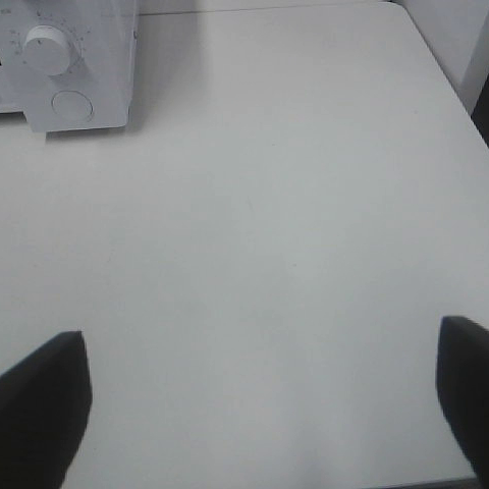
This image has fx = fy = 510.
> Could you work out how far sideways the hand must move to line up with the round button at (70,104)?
6.5 in to the left, approximately.
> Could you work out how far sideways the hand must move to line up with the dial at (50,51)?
6.3 in to the left, approximately.
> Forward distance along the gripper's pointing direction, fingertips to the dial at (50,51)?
Something like 13.5 in.
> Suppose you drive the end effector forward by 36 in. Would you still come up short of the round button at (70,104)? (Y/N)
N
